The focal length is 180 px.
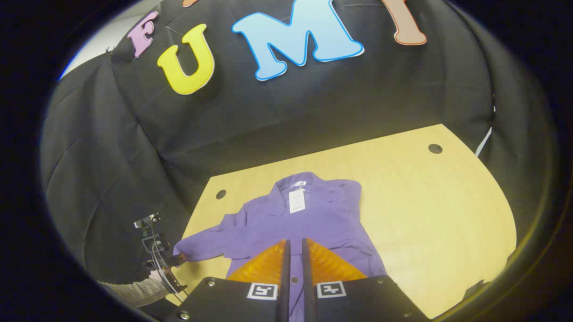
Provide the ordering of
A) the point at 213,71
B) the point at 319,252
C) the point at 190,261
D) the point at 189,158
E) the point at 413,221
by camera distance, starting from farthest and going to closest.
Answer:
1. the point at 189,158
2. the point at 213,71
3. the point at 190,261
4. the point at 413,221
5. the point at 319,252

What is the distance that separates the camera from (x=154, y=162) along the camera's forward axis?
2.729 ft

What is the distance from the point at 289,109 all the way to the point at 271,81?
12.8 cm

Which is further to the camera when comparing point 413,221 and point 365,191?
point 365,191

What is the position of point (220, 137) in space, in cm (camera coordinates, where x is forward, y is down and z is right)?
(68.1, -11.3, -28.0)

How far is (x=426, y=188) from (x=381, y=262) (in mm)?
268

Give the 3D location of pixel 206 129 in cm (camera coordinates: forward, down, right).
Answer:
(66.3, -15.5, -34.2)

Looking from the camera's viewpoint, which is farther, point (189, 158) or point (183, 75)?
point (189, 158)

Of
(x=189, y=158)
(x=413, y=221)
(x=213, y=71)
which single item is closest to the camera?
(x=413, y=221)

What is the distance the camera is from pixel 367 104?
20.15 inches

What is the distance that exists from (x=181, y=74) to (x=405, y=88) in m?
0.856

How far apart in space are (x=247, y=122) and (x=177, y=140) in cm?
42.7

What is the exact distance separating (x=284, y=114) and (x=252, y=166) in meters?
0.321

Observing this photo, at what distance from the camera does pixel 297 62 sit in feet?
1.454

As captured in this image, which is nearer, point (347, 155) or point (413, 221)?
point (413, 221)

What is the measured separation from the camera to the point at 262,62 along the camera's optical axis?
454 mm

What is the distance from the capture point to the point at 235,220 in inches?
19.57

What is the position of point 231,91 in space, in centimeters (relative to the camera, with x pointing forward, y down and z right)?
(54.2, -28.3, -20.0)

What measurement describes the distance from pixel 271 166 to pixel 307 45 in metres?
0.537

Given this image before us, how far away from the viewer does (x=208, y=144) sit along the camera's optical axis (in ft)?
2.346

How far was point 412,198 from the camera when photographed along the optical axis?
1.149 ft

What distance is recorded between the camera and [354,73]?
444 millimetres

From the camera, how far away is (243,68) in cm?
48.0
